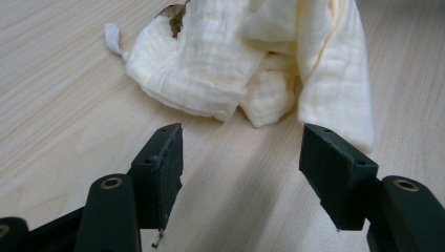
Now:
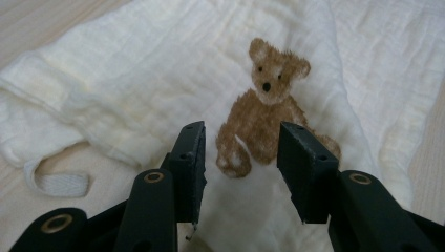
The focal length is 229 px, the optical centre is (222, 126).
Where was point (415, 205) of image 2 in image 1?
hidden
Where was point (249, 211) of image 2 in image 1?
[237, 186]
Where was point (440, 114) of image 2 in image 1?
[409, 107]
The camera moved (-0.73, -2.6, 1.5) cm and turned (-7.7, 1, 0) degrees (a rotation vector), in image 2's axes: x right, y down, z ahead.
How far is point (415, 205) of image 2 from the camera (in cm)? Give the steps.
Match in image 1: hidden, so can't triangulate
Depth ≈ 11.6 cm
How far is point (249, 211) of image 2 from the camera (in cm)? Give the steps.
Match in image 1: (237, 186)
Lens distortion: small
Without the rotation = (237, 186) rotated by (7.7, -1, 0) degrees = (233, 154)
Parallax in y = 154 − 211 = -57 px
Pixels from centre = 154 − 126 = 28 px
Depth = (focal length × move down − pixels from centre × move ahead) ÷ parallax = (229 × (-2.6) − 28 × 1.5) ÷ (-57) = (-595.4 − 42) ÷ (-57) = -637.4 ÷ (-57) = 11.2 cm
